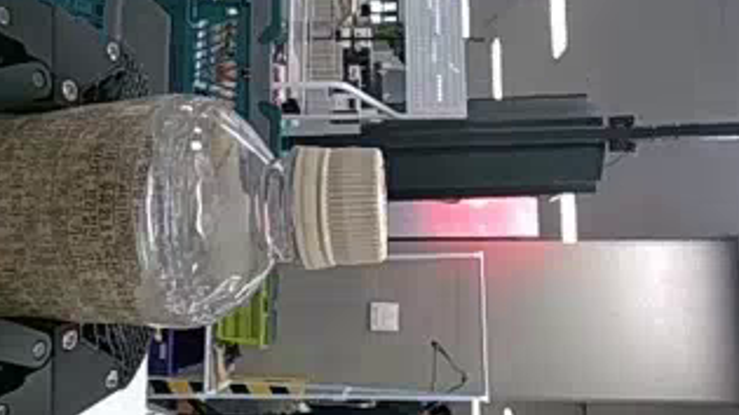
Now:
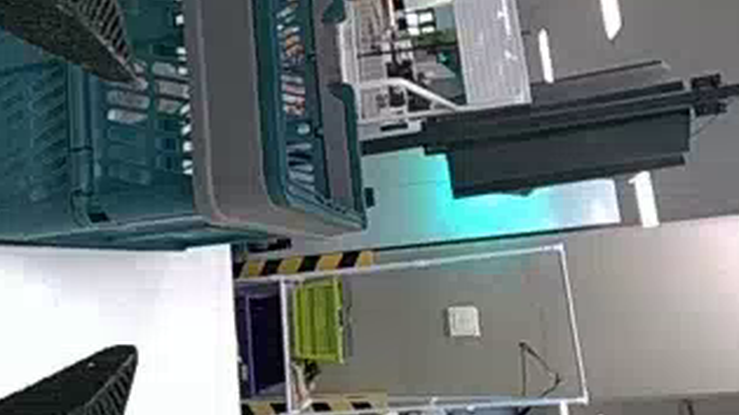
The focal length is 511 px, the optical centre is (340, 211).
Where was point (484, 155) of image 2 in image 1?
[417, 163]
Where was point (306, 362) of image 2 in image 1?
[227, 344]
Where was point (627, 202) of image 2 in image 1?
[548, 220]
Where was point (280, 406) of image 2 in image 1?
[197, 385]
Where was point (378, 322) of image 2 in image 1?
[304, 311]
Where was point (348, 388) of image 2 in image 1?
[267, 372]
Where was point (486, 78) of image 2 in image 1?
[428, 86]
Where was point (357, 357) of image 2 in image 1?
[279, 345]
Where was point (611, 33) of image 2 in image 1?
[556, 53]
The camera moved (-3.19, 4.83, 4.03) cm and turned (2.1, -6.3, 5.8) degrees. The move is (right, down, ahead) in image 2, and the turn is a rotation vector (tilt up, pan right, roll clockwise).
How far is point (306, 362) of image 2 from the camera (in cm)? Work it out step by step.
Match in image 1: (227, 344)
Lens distortion: small
Without the rotation = (227, 344) rotated by (-2.1, 6.3, -5.8) degrees = (299, 370)
Shift in y = 370 − 362 = 8 px, too small to triangulate
Depth by eye ≈ 208.4 cm
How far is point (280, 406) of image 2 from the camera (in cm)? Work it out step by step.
Match in image 1: (197, 385)
Lens distortion: small
Without the rotation = (197, 385) rotated by (-2.1, 6.3, -5.8) degrees = (273, 413)
Shift in x = 273 − 280 = -7 px, too small to triangulate
Depth by eye ≈ 225.4 cm
